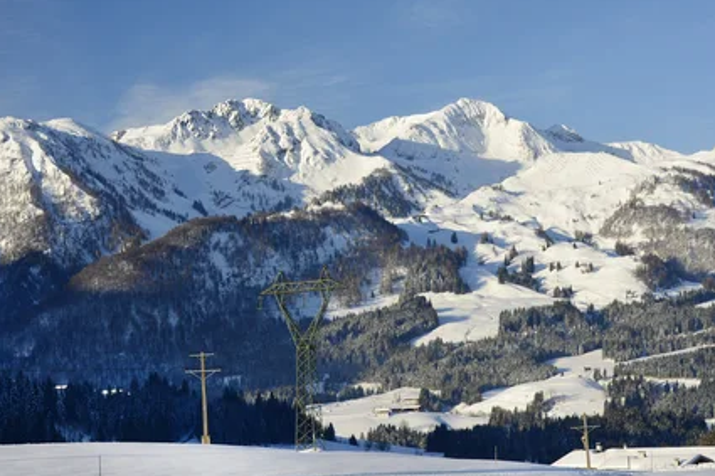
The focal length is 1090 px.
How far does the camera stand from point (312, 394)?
72.3 meters

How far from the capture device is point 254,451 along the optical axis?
56391 mm

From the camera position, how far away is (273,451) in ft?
184

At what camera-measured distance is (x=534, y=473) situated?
4675 cm

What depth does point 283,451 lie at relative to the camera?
56.4 meters

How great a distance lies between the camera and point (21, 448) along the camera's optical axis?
60182mm

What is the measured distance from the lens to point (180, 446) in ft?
190

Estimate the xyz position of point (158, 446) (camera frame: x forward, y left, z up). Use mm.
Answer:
(59139, 10712, -11268)

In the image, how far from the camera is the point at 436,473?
45.7 m

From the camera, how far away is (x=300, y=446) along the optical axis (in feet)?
249
